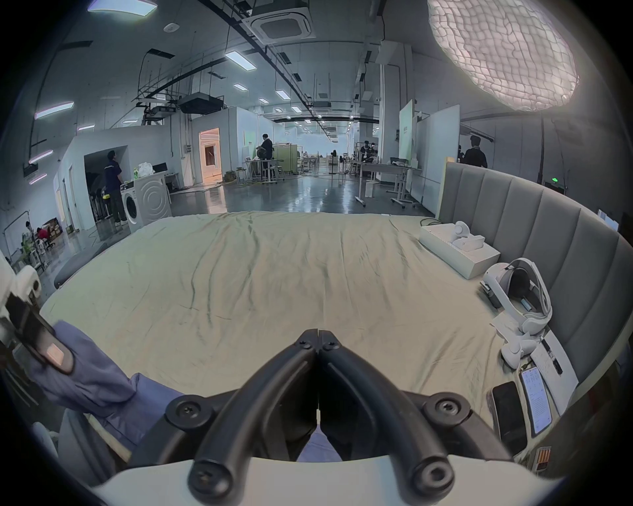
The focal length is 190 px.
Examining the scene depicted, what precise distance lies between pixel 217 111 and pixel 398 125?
6.54 metres

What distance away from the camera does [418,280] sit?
478mm

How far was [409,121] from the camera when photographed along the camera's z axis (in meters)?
2.91

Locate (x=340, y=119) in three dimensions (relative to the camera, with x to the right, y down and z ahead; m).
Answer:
(0.881, -4.909, 5.730)

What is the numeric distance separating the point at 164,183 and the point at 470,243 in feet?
10.98

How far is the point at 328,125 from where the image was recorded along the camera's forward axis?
19.398ft

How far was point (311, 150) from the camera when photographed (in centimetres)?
617.3

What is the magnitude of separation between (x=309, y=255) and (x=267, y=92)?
8.04 meters

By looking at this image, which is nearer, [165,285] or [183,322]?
[183,322]

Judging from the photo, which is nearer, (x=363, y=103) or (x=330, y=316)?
(x=330, y=316)

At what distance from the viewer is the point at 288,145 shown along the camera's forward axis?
19.278 feet

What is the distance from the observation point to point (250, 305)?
39.9 cm

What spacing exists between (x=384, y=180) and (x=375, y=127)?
2.41m

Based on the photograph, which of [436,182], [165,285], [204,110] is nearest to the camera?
[165,285]

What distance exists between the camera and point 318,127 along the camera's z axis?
5.98 metres

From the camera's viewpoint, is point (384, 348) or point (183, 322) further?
point (183, 322)

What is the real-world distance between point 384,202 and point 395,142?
2895 mm

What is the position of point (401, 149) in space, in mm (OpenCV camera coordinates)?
(1910, -2338, 3552)

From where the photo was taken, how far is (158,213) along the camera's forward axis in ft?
6.74

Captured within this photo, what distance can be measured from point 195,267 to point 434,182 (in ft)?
11.09

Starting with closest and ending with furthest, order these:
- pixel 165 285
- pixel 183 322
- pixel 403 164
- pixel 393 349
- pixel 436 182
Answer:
pixel 393 349
pixel 183 322
pixel 165 285
pixel 436 182
pixel 403 164

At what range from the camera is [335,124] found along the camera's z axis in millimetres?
5863

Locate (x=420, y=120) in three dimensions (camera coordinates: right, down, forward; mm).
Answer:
(2134, -2710, 2820)
